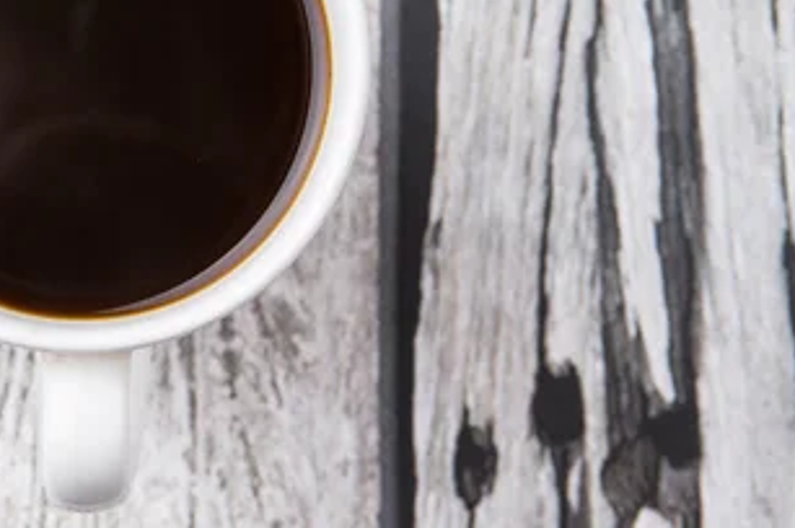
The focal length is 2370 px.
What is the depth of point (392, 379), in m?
0.420
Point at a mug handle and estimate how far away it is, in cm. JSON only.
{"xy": [86, 428], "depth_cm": 35.9}
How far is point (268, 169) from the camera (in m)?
0.393
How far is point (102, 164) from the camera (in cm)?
39.3
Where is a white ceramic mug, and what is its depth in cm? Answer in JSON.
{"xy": [112, 340], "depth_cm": 36.1}
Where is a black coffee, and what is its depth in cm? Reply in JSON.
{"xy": [78, 66], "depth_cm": 39.4}
